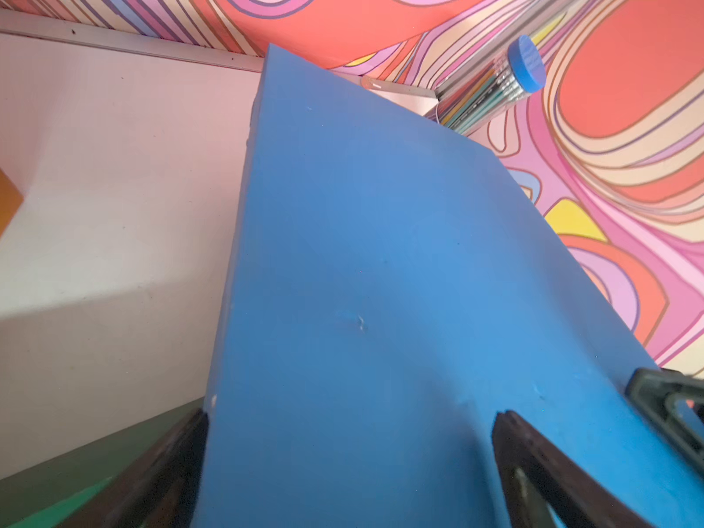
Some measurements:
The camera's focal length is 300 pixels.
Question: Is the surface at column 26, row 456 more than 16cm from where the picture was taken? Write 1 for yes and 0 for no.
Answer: 1

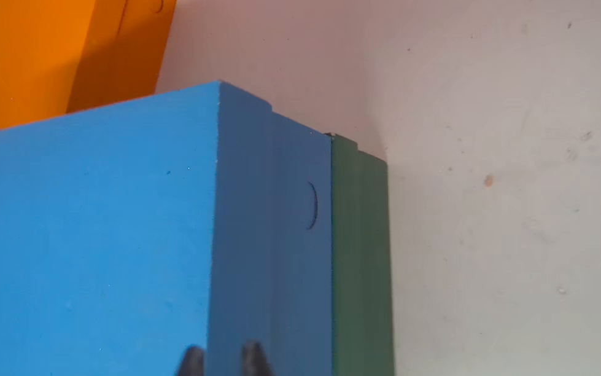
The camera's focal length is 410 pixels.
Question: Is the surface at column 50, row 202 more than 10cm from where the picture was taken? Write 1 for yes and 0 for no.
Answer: 1

